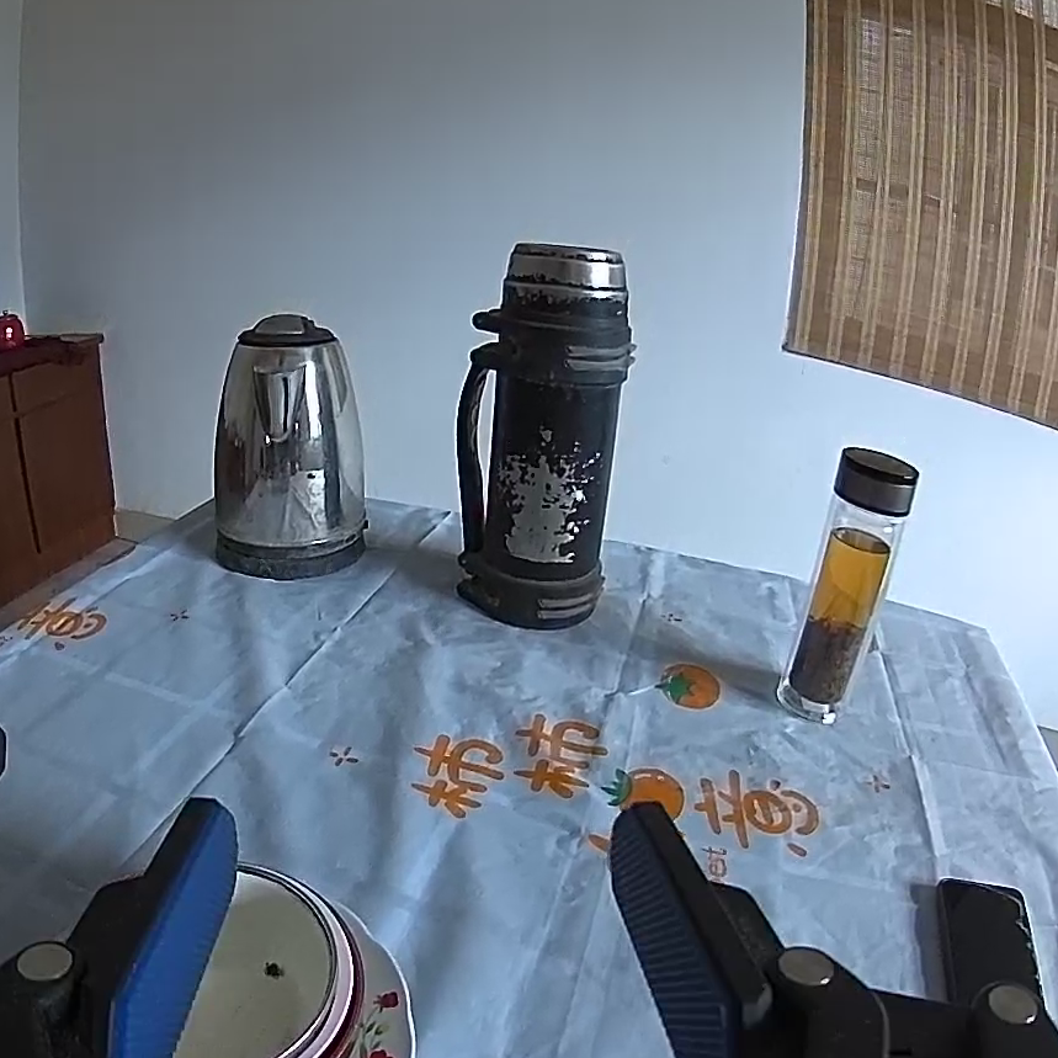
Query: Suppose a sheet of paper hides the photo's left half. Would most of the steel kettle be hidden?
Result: Yes.
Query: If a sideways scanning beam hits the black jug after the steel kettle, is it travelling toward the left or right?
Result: Right.
